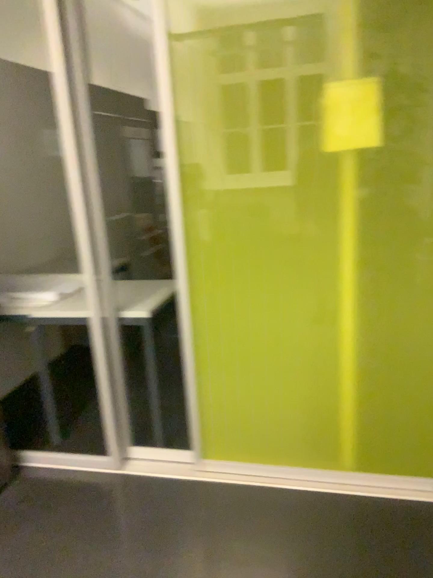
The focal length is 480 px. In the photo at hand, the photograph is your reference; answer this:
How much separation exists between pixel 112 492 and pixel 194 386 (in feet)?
1.89

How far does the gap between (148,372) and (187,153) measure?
1601mm

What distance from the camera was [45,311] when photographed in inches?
90.6

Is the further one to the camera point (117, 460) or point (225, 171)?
point (117, 460)

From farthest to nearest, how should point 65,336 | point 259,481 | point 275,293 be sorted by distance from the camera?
point 65,336
point 259,481
point 275,293

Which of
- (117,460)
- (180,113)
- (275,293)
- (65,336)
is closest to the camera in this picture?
(180,113)

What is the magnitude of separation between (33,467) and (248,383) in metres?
1.11

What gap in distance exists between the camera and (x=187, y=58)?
175 cm

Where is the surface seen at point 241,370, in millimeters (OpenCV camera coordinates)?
(110, 372, 2055)

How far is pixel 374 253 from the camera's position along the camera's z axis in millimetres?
1806

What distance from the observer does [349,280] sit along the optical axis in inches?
73.0

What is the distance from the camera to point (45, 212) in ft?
10.6

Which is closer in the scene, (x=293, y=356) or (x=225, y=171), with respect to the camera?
(x=225, y=171)

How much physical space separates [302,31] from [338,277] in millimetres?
887

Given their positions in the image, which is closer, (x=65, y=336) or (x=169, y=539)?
(x=169, y=539)

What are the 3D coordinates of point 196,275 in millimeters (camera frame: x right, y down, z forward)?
(-79, -29, 1985)

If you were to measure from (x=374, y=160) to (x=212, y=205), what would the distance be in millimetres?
622

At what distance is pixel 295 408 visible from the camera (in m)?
2.04

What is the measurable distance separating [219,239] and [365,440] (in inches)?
40.4

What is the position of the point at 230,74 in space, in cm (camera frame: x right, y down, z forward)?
(5, -76, 176)

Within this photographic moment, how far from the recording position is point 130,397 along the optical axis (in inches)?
115

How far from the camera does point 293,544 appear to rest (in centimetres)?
174

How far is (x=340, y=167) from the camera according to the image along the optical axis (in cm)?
176
